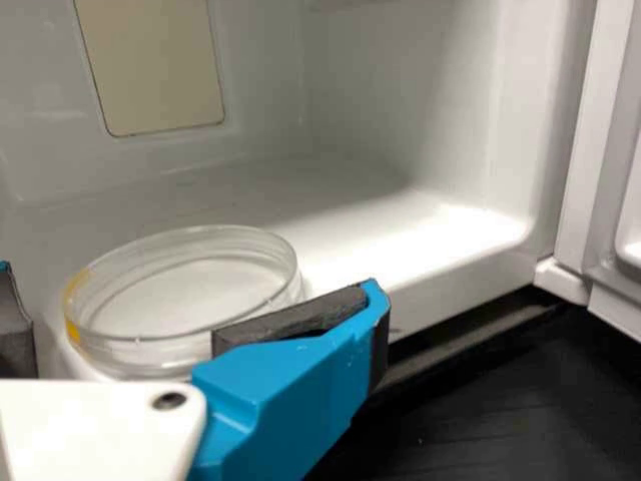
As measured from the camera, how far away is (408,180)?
32.8 centimetres

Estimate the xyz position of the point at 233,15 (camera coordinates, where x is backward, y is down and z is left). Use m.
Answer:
(-0.400, -0.196, 0.073)

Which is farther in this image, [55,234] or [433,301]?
[55,234]

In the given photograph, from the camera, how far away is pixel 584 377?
239 mm

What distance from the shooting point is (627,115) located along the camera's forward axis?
187 mm

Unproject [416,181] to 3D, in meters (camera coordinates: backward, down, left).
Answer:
(-0.319, -0.039, -0.070)

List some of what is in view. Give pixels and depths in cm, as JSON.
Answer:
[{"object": "petri dish", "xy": [181, 291], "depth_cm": 21.1}, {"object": "incubator", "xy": [431, 230], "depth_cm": 26.0}]

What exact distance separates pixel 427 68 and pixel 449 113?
3.4cm

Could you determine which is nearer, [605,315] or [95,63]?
[605,315]

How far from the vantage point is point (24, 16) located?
33.4 centimetres

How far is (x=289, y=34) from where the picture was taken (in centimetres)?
41.8

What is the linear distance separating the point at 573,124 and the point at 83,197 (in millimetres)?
359

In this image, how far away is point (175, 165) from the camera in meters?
0.424

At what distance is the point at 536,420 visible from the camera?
0.710 ft

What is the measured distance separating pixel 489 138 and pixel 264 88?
0.248m

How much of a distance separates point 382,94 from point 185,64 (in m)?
0.182

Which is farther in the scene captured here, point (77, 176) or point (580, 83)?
point (77, 176)

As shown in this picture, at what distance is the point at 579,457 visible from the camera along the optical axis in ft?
0.641
